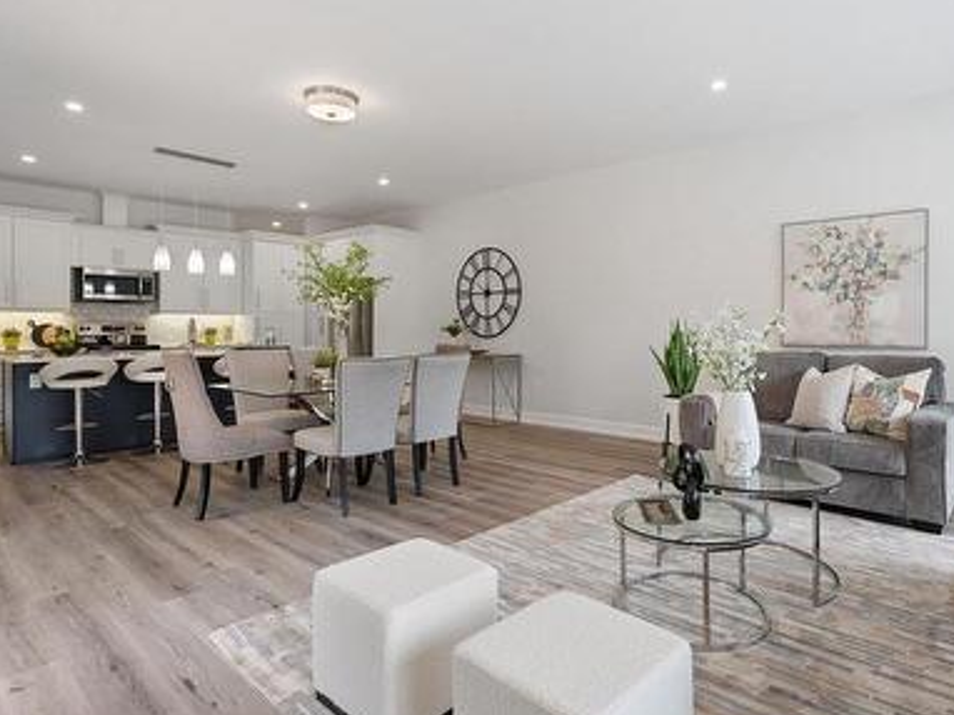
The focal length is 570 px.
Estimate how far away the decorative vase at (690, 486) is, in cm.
216.7
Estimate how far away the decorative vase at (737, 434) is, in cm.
242.6
